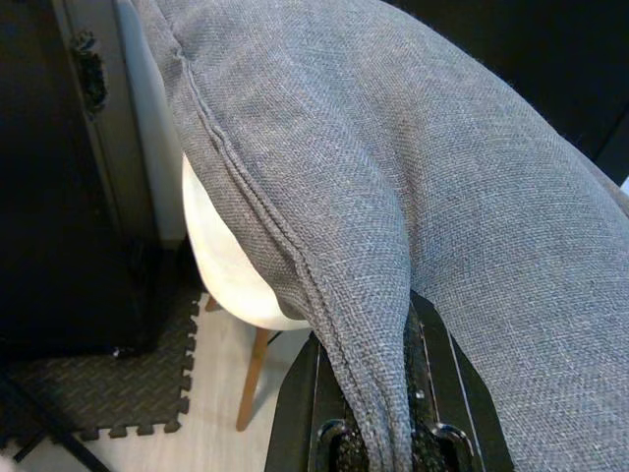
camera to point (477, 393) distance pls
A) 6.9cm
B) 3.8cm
A) 6.9cm
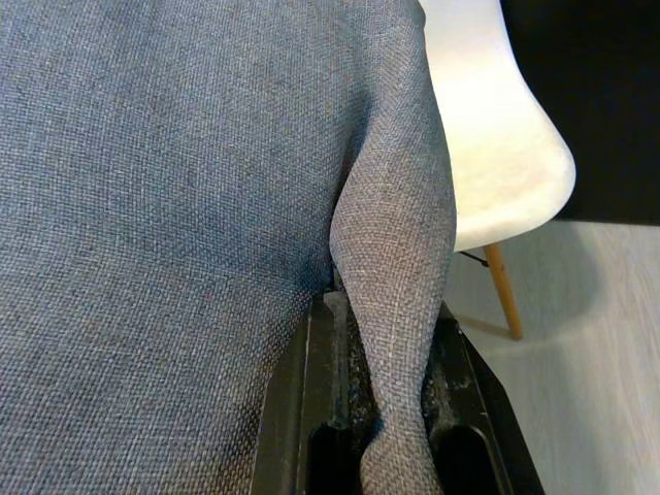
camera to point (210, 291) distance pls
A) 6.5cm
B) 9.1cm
B) 9.1cm
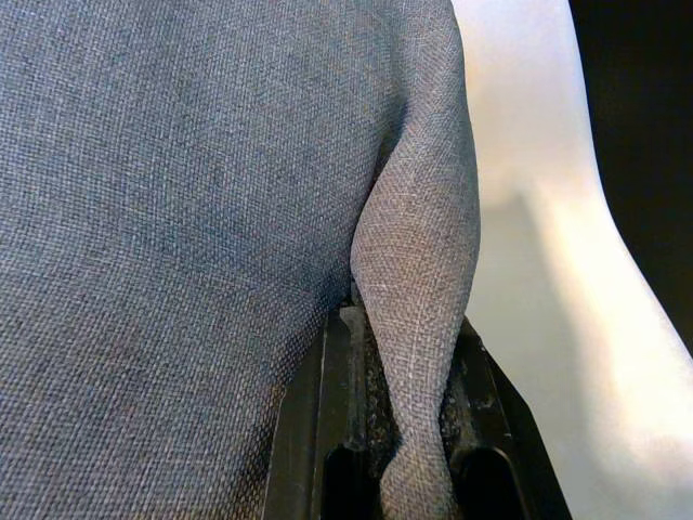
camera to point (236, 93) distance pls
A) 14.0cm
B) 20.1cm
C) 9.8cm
C) 9.8cm
